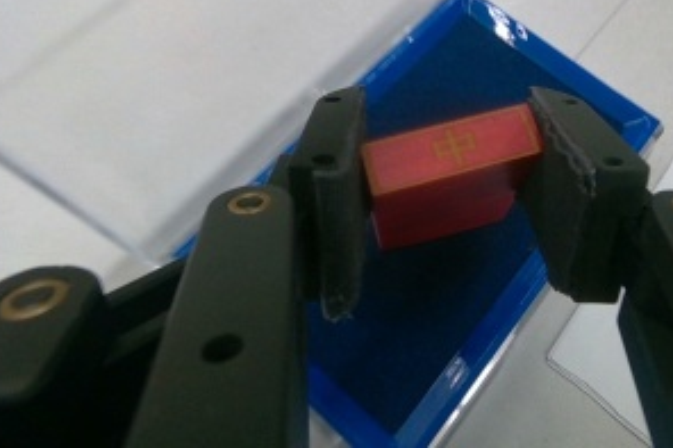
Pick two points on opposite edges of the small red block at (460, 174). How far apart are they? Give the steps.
Physical size: about 3.5 cm
Edges: (372, 198), (539, 154)
Size in pixels = sqrt((539 - 372)^2 + (198 - 154)^2) = 173 px
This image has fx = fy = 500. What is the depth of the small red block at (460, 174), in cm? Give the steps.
Distance = focal length * physical size / size in pixels = 500 * 3.5 / 173 = 10.1 cm
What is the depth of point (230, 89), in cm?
17.2
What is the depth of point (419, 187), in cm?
9.6
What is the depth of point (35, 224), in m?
0.151
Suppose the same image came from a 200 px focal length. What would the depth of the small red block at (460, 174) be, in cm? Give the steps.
Distance = focal length * physical size / size in pixels = 200 * 3.5 / 173 = 4.0 cm
